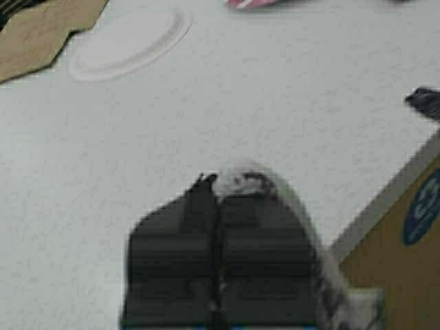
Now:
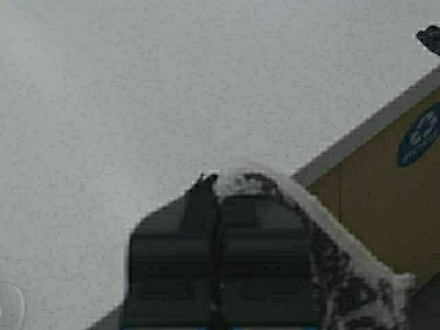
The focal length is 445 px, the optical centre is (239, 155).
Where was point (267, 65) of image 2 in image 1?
[239, 157]
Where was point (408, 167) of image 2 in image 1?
[414, 245]
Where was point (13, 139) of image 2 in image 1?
out of view
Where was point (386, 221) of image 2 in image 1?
[404, 306]
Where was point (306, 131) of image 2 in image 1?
hidden
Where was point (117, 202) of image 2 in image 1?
out of view
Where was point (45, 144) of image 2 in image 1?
out of view
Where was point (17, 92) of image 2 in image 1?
out of view
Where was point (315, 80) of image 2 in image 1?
[296, 168]
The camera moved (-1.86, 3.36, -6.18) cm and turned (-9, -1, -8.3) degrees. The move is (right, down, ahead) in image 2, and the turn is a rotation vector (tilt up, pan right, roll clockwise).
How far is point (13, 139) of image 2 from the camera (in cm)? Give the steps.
Same point in image 1: out of view, so can't triangulate
Estimated depth ≈ 48.6 cm
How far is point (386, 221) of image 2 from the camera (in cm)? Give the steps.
Same point in image 1: (404, 306)
Lens distortion: small
Corrected for the turn = (404, 306) rotated by (9, 1, 8.3) degrees = (388, 254)
Parallax in y = 254 - 221 = 33 px
Pixels from centre = 254 - 155 = 99 px
Depth = (focal length · move down - pixels from centre · move ahead) / parallax = (445 · 3.36 - 99 · (-6.18)) / 33 = (1495.2 - (-611.82)) / 33 = 2107.02 / 33 = 63.8 cm
